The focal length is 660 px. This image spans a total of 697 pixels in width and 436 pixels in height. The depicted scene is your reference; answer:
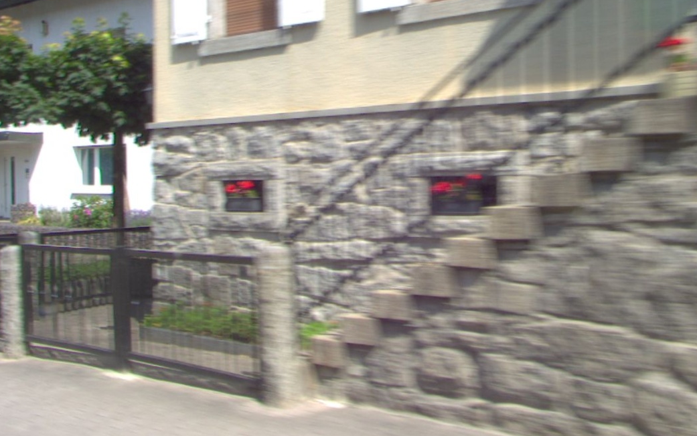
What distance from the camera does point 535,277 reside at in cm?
371

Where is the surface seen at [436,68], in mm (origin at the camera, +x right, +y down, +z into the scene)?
(730, -1175, 5350)

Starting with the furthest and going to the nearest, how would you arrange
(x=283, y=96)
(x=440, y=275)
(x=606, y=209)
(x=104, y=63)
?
(x=104, y=63) → (x=283, y=96) → (x=440, y=275) → (x=606, y=209)

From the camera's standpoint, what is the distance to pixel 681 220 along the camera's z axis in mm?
3268

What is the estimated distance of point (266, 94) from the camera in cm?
644

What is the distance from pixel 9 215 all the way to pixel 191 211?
1615 cm

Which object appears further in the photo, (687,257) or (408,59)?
(408,59)

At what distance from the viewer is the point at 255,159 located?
21.4 ft

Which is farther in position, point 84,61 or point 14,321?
point 84,61

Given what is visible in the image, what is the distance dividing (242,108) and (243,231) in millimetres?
1189

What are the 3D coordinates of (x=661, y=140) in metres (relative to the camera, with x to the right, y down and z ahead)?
(1.63, -0.39, 3.32)

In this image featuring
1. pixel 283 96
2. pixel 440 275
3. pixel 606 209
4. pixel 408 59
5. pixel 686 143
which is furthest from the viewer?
pixel 283 96

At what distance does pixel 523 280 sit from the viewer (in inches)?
148

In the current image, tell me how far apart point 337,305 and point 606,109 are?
2819 millimetres

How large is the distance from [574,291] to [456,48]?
2.44 m

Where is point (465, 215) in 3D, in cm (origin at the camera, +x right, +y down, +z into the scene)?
(93, -2, 518)

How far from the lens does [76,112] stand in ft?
34.6

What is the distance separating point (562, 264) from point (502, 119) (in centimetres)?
167

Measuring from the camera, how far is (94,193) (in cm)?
1786

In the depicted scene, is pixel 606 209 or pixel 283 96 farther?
pixel 283 96

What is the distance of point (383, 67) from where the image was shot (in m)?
5.70

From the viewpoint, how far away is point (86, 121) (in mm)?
10516

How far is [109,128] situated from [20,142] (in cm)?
1158
